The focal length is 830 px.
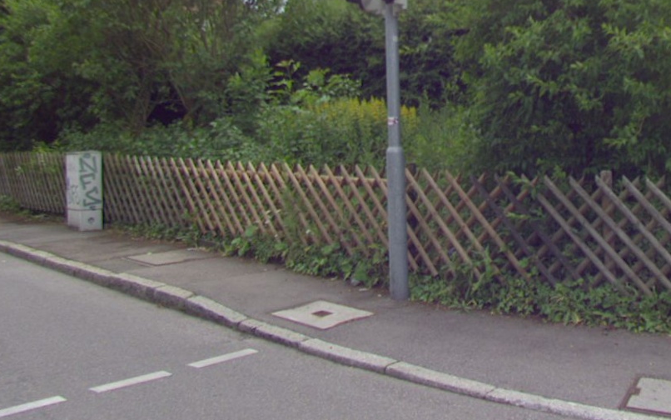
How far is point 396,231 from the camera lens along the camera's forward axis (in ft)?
24.4

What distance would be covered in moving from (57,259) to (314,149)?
10.6ft

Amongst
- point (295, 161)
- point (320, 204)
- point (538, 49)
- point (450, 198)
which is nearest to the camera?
point (538, 49)

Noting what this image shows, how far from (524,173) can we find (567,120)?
59cm

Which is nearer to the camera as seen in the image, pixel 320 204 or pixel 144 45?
pixel 320 204

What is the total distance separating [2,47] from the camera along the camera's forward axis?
15638 mm

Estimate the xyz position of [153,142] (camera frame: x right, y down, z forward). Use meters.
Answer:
(-3.10, -1.16, 14.76)

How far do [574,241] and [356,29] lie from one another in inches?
311

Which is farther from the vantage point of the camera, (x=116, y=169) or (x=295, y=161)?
(x=116, y=169)

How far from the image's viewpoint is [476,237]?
674 cm

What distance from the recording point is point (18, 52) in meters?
15.3

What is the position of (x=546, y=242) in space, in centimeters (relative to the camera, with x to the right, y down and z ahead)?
(171, 26, 663)

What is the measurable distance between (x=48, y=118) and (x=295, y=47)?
5501mm

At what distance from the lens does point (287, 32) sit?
1475 cm

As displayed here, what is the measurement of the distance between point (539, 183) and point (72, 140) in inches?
411

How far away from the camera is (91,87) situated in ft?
51.0

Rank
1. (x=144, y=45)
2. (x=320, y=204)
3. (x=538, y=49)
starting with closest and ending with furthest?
(x=538, y=49)
(x=320, y=204)
(x=144, y=45)

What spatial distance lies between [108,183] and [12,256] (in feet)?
6.39

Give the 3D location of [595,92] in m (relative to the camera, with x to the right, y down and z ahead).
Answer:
(1.99, -0.87, 6.13)

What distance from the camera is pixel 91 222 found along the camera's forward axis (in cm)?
1254

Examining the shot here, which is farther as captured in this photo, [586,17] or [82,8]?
[82,8]

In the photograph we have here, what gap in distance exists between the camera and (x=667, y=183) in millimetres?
5709

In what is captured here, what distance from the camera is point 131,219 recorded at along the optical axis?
471 inches
